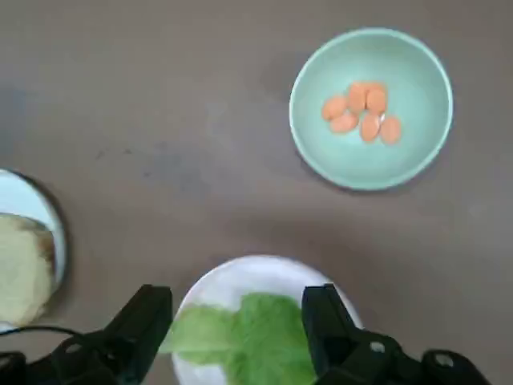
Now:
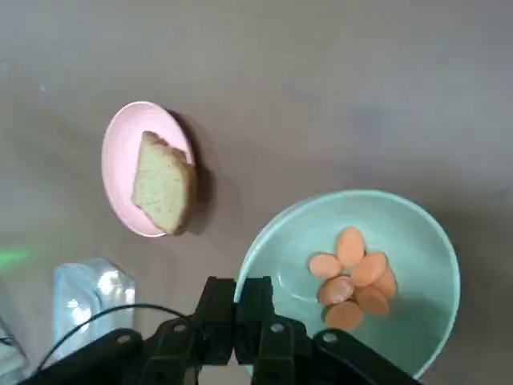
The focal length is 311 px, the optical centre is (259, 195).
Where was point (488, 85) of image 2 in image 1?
[85, 75]
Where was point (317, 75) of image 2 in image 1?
out of view
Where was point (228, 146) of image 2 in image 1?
out of view
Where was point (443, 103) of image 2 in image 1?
[60, 88]
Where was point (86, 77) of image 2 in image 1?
out of view
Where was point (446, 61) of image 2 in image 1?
[59, 55]
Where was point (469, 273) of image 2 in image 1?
[88, 224]
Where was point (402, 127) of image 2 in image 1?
[35, 107]
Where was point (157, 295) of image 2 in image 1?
out of view
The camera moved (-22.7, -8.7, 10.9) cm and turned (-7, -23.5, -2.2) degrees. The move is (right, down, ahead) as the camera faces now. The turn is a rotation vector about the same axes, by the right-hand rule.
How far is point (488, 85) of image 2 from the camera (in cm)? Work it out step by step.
In image 1: (85, 75)
Lens distortion: small
With the camera's turn undone = (85, 75) rotated by (7, 23.5, 2.2) degrees = (228, 43)
Disparity in x = 228 - 488 = -260 px
Pixels from centre = 228 - 259 = -31 px
Depth = (focal length * move right - pixels from centre * move ahead) / disparity = (311 * (-22.7) - (-31) * 10.9) / (-260) = (-7059.7 - (-337.9)) / (-260) = -6721.8 / (-260) = 25.9 cm
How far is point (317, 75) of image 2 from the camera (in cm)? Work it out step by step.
In image 1: out of view, so can't triangulate
Estimated depth: about 32.8 cm
